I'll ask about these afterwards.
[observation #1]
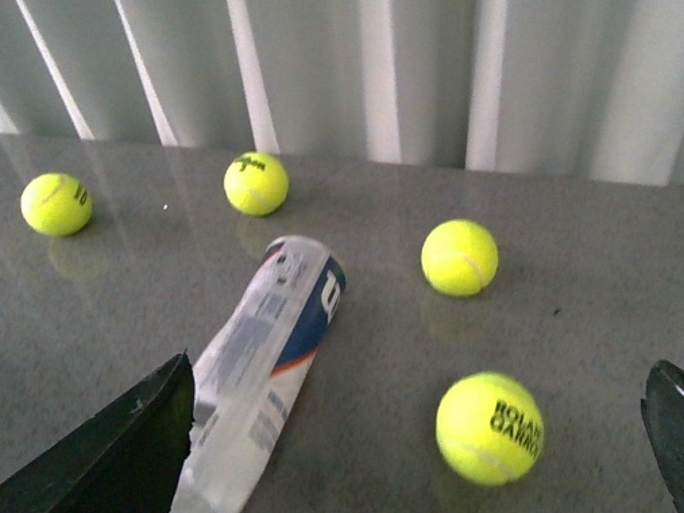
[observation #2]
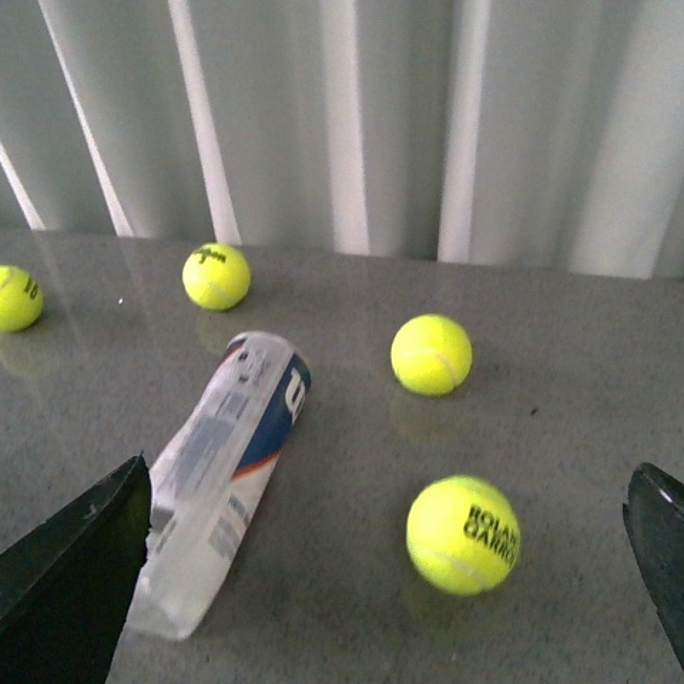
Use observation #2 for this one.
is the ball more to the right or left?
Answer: Right
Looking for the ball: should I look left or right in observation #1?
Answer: Right
